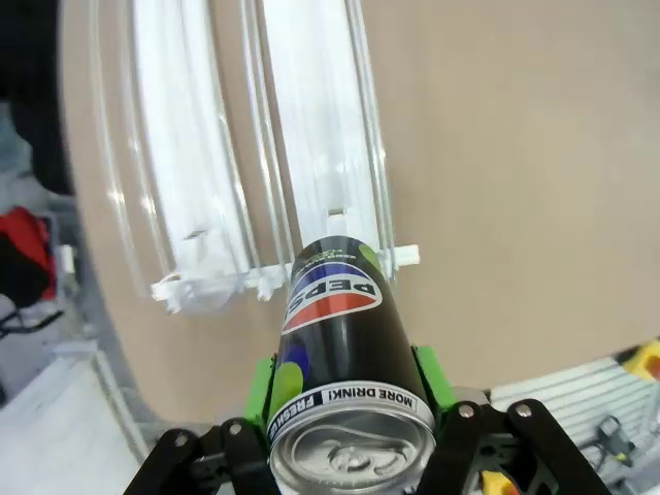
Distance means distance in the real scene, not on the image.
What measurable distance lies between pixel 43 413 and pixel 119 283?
1225 mm

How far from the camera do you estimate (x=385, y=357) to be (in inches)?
4.55

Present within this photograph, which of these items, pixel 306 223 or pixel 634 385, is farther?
pixel 634 385

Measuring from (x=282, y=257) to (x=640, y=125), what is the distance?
0.404m

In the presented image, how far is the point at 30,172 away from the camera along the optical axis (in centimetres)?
115.6

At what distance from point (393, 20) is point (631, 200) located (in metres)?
0.308

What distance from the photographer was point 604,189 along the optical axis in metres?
0.308

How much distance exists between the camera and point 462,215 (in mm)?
317

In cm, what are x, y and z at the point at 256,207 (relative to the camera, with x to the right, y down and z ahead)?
(-6.9, -5.1, 30.9)

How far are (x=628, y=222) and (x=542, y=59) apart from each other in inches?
7.85

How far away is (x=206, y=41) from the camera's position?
0.259m

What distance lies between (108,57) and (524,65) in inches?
14.86

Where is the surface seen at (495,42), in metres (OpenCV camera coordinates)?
(0.138, -0.196, 0.265)

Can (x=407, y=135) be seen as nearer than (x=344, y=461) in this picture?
No

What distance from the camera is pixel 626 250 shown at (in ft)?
1.084

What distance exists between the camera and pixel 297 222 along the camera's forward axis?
0.313m

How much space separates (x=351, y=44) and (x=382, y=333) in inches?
9.62

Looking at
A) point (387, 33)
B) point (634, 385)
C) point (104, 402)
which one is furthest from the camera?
point (104, 402)

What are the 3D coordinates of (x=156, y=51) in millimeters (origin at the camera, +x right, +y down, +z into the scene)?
(-157, -187, 258)

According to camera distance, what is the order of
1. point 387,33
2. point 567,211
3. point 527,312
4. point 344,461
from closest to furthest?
point 344,461 → point 387,33 → point 567,211 → point 527,312

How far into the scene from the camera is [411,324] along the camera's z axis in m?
0.350

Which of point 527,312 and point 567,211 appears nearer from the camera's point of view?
point 567,211

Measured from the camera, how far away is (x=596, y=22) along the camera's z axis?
25.0 cm
